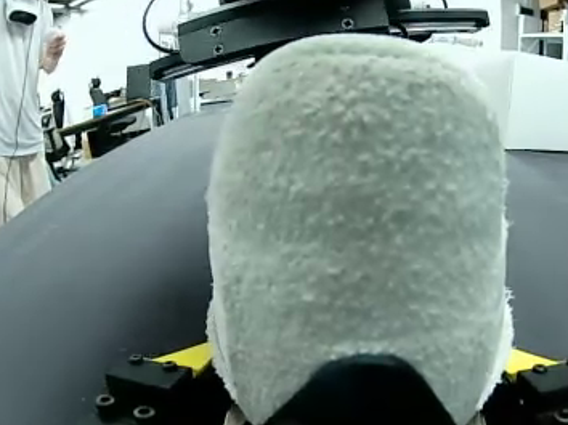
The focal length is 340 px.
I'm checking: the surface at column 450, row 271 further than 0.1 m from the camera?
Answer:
nope
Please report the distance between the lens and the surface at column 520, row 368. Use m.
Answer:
around 0.067 m
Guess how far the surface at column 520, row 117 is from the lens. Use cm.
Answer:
around 36.1 cm
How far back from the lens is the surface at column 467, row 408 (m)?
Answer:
around 0.058 m
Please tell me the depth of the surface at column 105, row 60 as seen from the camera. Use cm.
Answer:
around 443.4 cm
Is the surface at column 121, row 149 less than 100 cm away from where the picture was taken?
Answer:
yep
